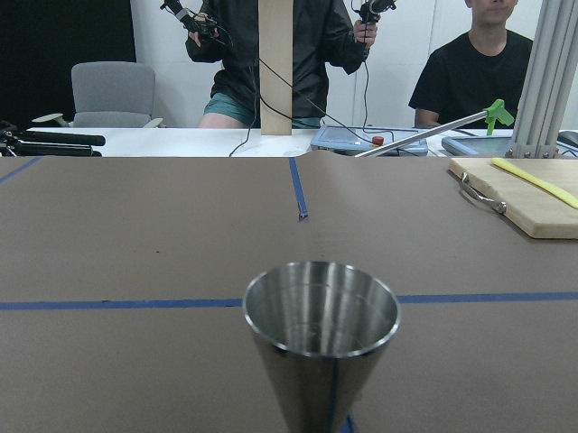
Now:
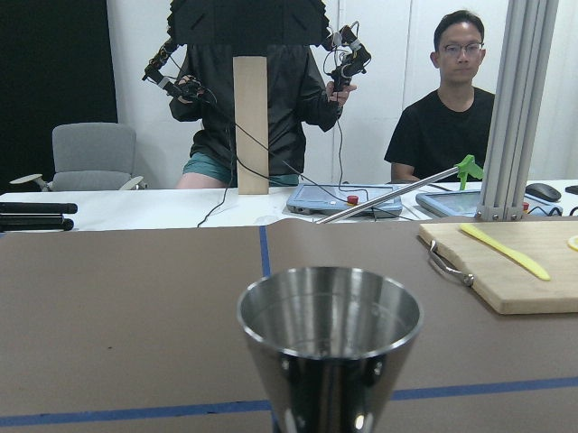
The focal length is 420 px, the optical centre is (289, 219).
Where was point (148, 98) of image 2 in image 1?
[166, 38]
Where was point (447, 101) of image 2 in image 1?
[478, 44]
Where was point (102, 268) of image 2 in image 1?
[140, 188]
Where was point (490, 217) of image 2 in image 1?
[522, 155]
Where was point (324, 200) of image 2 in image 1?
[349, 141]
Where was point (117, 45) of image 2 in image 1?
out of view
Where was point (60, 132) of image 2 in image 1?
[79, 70]
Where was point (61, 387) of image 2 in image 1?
[117, 281]
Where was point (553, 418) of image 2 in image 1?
out of view
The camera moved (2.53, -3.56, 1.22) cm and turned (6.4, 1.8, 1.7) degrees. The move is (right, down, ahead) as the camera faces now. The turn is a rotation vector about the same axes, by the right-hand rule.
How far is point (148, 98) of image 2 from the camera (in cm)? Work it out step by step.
In image 1: (166, 38)
Lens distortion: small
Corrected for the turn = (166, 38) rotated by (-6.4, -1.8, -1.7) degrees = (152, 94)
Disparity in x = 152 - 148 = 4 px, too small to triangulate
Depth by eye ≈ 236.0 cm
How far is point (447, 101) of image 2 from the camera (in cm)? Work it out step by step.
In image 1: (478, 44)
Lens distortion: small
Corrected for the turn = (478, 44) rotated by (-6.4, -1.8, -1.7) degrees = (451, 94)
Disparity in y = 94 - 101 = -7 px, too small to triangulate
Depth by eye ≈ 168.6 cm
